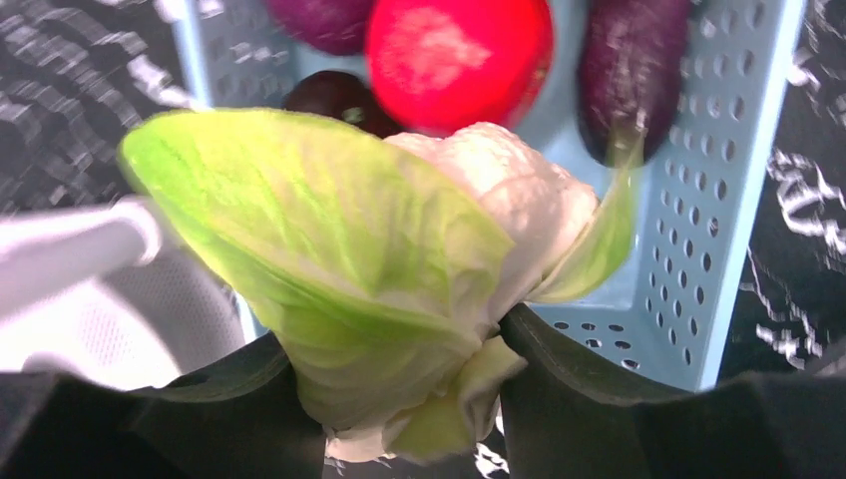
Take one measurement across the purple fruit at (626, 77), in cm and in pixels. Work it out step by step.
True size: about 4.3 cm
Edge pixels: (579, 72), (682, 85)
Size in pixels = sqrt((682 - 579)^2 + (85 - 72)^2) = 104 px
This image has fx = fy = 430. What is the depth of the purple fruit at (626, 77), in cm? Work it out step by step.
Depth = focal length * true size / size in pixels = 430 * 4.3 / 104 = 17.8 cm
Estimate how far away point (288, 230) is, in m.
0.08
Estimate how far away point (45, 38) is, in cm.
26.7
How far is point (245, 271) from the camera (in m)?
0.08
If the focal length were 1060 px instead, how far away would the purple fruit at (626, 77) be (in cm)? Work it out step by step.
Depth = focal length * true size / size in pixels = 1060 * 4.3 / 104 = 43.8 cm
